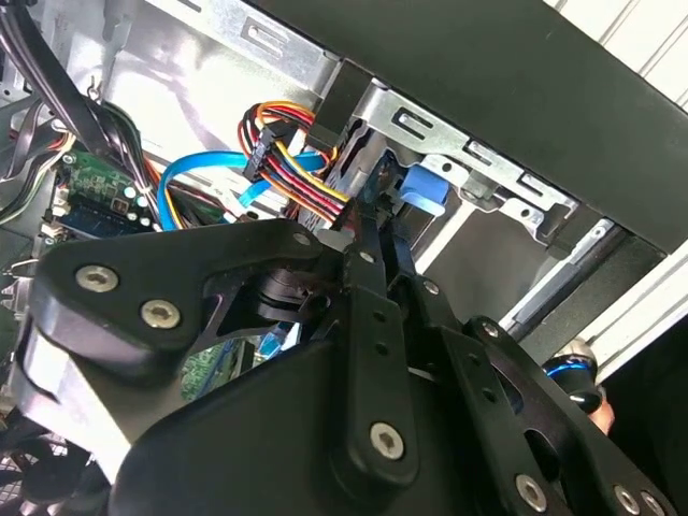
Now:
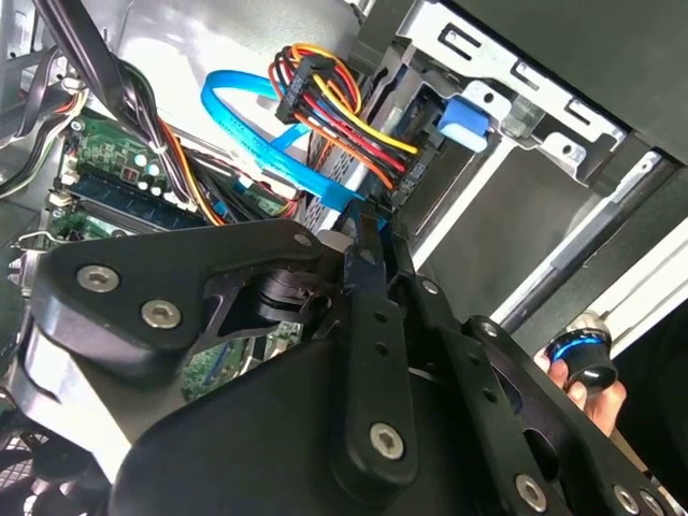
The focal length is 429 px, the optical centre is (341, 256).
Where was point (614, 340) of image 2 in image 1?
[600, 365]
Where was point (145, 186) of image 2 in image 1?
[134, 217]
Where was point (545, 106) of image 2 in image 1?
[499, 179]
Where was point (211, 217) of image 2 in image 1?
hidden
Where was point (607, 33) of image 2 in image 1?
[552, 118]
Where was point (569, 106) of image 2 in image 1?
[521, 179]
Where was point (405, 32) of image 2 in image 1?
[361, 114]
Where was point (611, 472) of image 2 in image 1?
on the gripper
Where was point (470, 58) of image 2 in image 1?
[423, 137]
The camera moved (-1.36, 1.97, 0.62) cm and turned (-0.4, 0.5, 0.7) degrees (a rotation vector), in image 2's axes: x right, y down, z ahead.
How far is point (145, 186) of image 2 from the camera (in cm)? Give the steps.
In image 1: (134, 217)
Lens distortion: small
Without the rotation = (134, 217) rotated by (0.4, -0.5, -0.7) degrees = (129, 216)
Disparity in y = 216 - 186 = 30 px
Pixels from centre = 216 - 256 = -40 px
Depth = (focal length * move down - pixels from centre * move ahead) / disparity = (429 * 1.97 - (-40) * 0.62) / 30 = (845.13 - (-24.8)) / 30 = 869.93 / 30 = 29.0 cm
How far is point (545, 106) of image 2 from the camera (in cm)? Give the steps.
In image 1: (499, 179)
Lens distortion: small
Without the rotation = (499, 179) rotated by (0.4, -0.5, -0.7) degrees = (494, 174)
Disparity in y = 174 - 106 = 68 px
Pixels from centre = 174 - 256 = -82 px
Depth = (focal length * move down - pixels from centre * move ahead) / disparity = (429 * 1.97 - (-82) * 0.62) / 68 = (845.13 - (-50.84)) / 68 = 895.97 / 68 = 13.2 cm
